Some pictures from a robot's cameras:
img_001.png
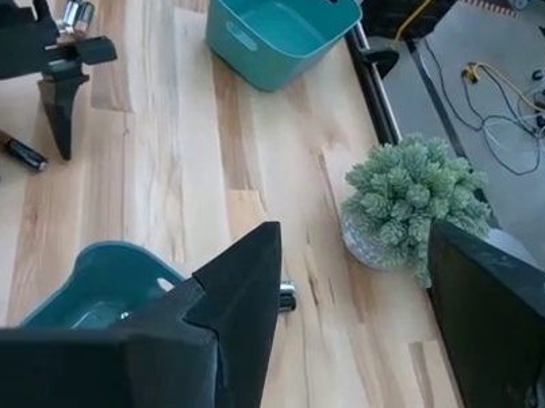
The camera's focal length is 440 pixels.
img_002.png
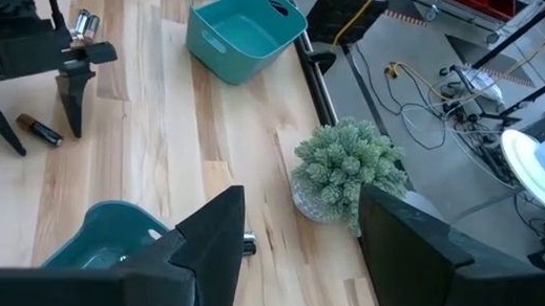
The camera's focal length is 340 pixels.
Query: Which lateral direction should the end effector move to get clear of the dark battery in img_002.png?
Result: right
